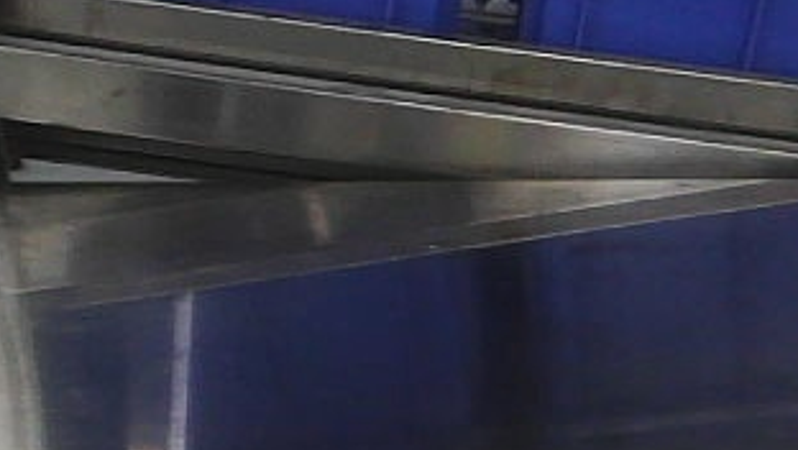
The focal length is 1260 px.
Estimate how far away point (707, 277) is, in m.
0.786
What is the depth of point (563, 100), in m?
0.722
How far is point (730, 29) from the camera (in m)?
0.736
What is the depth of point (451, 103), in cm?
72.3
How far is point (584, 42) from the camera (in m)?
0.739
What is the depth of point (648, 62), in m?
0.740
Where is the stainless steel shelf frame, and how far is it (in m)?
(103, 147), 0.769 m
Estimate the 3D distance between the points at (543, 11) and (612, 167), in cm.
12.3
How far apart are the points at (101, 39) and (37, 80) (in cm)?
5.3
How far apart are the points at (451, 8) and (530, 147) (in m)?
0.124
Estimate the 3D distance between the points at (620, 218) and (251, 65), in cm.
23.2
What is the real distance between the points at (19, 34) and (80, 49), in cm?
3.5
